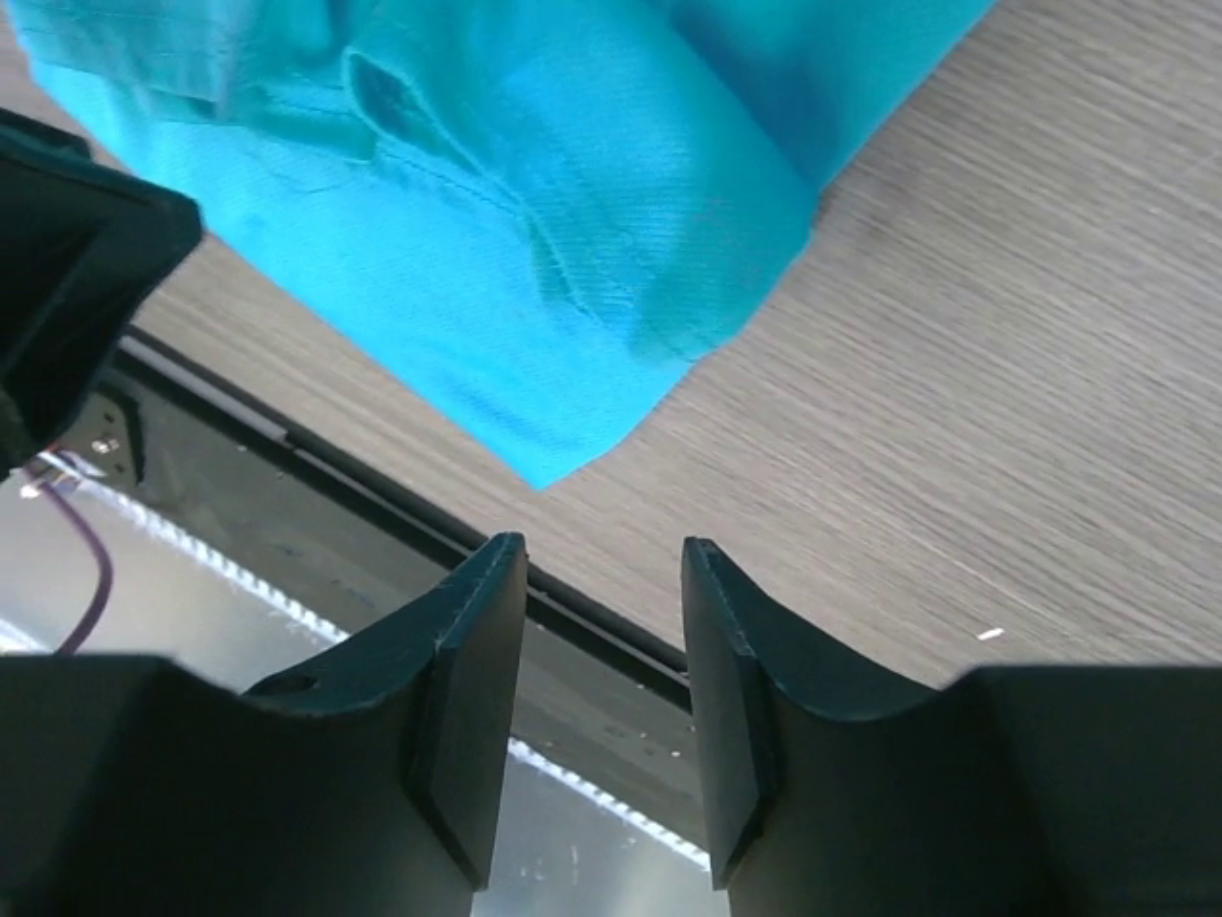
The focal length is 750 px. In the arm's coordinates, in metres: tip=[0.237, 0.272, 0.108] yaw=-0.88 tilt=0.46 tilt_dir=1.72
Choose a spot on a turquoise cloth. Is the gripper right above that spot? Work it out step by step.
Turquoise cloth: at (541, 201)
Going straight down, the gripper lands at: (731, 340)
Offset right in the image ≈ -0.038 m
Offset up in the image ≈ 0.048 m
Image right, in the arm's axes = (cos(yaw), sin(yaw)) = (cos(-0.88), sin(-0.88)) = (0.637, -0.771)
Image up, in the arm's axes = (-sin(yaw), cos(yaw)) = (0.771, 0.637)
Move = offset right · image right + offset up · image up = -0.038 · (0.637, -0.771) + 0.048 · (0.771, 0.637) = (0.013, 0.060) m
Target = tip + move = (0.237, 0.272) + (0.013, 0.060) = (0.250, 0.332) m
Length of the move = √(0.013² + 0.060²) = 0.061 m
Lined up (within 0.02 m)? 0.061 ≥ 0.02, so no
